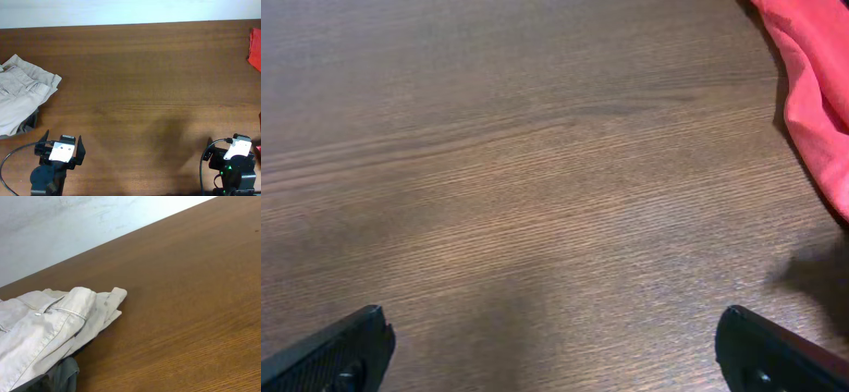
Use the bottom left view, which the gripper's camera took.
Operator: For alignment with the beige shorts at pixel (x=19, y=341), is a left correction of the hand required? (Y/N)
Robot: Y
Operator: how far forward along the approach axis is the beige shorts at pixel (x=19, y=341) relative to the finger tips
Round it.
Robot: roughly 13 cm
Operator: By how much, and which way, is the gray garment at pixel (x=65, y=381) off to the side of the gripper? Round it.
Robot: 12 cm to the left
